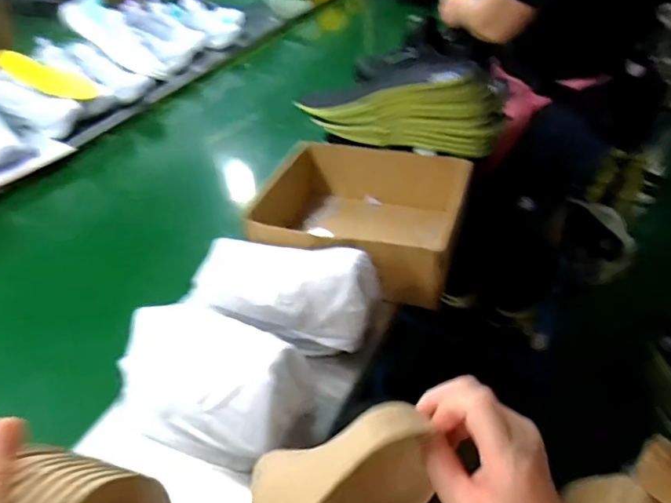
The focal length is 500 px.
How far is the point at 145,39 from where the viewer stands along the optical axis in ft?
3.976

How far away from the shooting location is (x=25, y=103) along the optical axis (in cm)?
103.3

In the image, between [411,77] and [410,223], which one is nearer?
[410,223]

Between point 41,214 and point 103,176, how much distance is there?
14.8 cm

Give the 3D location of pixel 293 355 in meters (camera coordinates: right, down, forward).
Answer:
(-0.038, 0.094, 0.450)

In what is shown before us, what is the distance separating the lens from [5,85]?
3.320ft

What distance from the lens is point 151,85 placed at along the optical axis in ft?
3.735

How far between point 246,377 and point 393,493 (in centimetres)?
15.8

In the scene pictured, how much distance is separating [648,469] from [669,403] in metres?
0.596

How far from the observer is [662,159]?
218.4 centimetres

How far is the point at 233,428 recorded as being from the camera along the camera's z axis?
0.454 metres

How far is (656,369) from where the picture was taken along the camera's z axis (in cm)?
116.2

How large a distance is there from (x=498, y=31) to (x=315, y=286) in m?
0.607

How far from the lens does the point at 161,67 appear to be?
1237 millimetres

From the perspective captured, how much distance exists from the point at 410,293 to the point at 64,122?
813 millimetres

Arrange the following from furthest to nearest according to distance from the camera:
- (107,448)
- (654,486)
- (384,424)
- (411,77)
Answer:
(411,77), (654,486), (107,448), (384,424)

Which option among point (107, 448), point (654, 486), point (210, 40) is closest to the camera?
point (107, 448)

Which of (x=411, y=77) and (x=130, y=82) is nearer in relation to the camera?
(x=411, y=77)

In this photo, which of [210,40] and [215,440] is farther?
[210,40]

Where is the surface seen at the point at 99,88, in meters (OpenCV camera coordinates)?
(-0.509, -0.353, 1.092)

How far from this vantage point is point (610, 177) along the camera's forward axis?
62.96 inches

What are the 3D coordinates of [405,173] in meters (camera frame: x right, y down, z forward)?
(0.108, -0.119, 0.759)

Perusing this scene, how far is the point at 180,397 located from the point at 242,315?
11.8 cm
